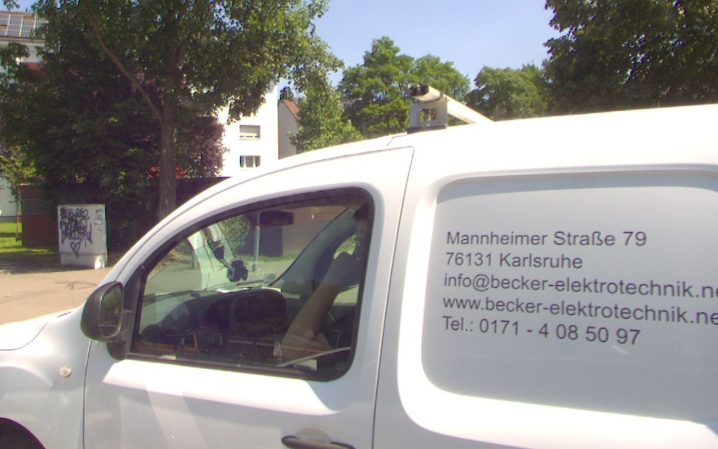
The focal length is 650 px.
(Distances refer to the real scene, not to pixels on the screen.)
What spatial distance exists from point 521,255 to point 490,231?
0.10 m

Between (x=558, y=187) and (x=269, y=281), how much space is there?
2.21 meters

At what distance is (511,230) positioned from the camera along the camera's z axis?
1.70 meters

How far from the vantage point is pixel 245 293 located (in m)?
3.46

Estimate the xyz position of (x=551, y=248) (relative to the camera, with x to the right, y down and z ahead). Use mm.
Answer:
(457, 55, 1662)

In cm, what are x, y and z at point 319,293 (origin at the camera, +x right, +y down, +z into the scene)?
(-23, 37, 357)

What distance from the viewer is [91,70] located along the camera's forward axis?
16209 millimetres

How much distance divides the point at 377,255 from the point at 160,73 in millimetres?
14932

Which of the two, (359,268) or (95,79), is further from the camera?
(95,79)

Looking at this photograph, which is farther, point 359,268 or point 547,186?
point 359,268

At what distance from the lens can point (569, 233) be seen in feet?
5.47

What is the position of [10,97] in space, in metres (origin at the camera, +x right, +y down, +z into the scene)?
(-9.05, -3.17, 15.58)

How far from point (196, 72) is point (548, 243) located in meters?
15.0

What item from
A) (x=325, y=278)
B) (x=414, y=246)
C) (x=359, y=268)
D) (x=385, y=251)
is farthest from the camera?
(x=325, y=278)

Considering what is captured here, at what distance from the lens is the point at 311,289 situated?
3.57 metres

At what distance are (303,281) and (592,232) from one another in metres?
2.12

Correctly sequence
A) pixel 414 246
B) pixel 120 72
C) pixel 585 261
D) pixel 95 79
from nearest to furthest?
pixel 585 261
pixel 414 246
pixel 95 79
pixel 120 72

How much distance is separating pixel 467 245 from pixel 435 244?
0.27 ft

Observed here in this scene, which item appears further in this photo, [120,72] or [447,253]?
[120,72]

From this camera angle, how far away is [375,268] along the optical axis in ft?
6.86

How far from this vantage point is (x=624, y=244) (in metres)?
1.61

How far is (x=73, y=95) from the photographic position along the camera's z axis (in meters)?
14.8

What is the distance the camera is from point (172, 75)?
50.3 ft
